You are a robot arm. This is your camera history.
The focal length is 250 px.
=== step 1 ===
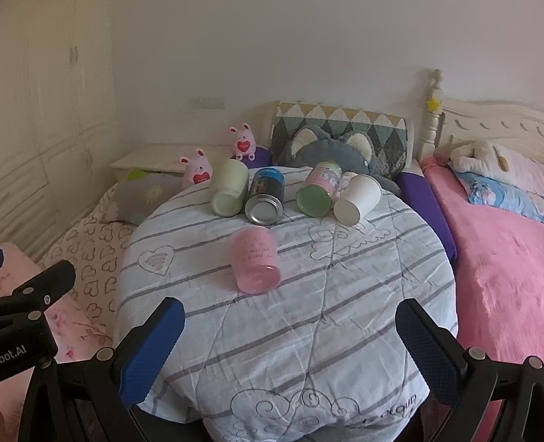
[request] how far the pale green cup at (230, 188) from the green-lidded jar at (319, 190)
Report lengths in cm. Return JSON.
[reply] {"answer_cm": 15.6}
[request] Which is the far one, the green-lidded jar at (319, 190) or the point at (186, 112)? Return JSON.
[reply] {"answer": "point at (186, 112)"}
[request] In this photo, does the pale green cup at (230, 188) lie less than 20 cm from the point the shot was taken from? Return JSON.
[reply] {"answer": false}
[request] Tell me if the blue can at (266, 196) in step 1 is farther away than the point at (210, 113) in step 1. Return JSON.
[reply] {"answer": false}
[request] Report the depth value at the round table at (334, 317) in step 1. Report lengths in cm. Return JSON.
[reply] {"answer_cm": 27.6}
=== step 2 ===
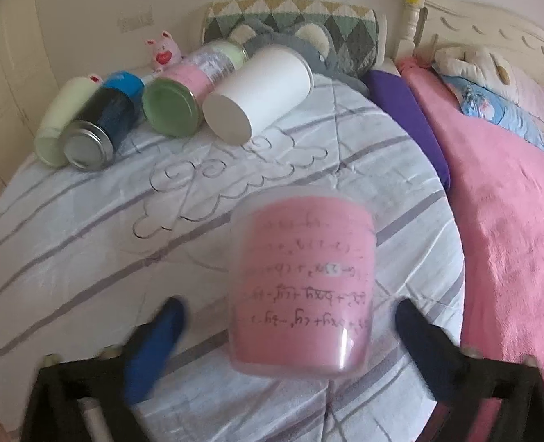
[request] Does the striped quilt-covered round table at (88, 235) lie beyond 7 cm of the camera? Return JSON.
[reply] {"answer": true}
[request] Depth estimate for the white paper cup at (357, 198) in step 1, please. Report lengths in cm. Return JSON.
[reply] {"answer_cm": 41.6}
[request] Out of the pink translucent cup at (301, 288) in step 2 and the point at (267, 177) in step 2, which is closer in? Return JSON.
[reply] {"answer": "pink translucent cup at (301, 288) in step 2"}
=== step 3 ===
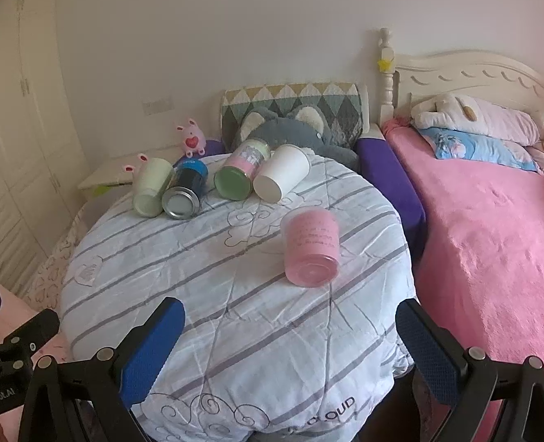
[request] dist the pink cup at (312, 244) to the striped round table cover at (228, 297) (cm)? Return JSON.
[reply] {"answer_cm": 10.8}
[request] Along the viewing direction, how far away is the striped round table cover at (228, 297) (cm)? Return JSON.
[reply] {"answer_cm": 26.6}
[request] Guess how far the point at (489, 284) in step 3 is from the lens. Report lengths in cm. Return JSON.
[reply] {"answer_cm": 36.9}
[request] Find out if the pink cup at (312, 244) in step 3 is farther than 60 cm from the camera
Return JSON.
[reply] {"answer": false}
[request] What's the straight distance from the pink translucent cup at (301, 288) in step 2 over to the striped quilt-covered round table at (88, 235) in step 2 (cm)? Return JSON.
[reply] {"answer_cm": 17.5}
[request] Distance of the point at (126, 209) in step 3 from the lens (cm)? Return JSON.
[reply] {"answer_cm": 46.3}
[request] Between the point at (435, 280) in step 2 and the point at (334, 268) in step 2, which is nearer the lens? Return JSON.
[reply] {"answer": "point at (334, 268) in step 2"}
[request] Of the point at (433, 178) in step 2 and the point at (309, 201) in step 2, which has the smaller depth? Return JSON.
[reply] {"answer": "point at (309, 201) in step 2"}
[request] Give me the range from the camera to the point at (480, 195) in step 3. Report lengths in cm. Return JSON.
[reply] {"answer_cm": 59.4}
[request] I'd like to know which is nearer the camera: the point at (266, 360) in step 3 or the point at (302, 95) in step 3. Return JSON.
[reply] {"answer": "point at (266, 360) in step 3"}
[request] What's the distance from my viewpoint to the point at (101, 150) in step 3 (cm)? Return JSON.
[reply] {"answer_cm": 165.0}
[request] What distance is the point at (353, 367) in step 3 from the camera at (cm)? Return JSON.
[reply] {"answer_cm": 19.3}
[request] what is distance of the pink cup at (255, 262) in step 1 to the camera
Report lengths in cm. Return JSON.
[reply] {"answer_cm": 29.5}
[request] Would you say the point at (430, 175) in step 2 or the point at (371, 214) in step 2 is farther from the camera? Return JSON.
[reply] {"answer": "point at (430, 175) in step 2"}
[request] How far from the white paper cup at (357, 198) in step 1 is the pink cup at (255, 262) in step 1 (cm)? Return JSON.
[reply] {"answer_cm": 22.4}
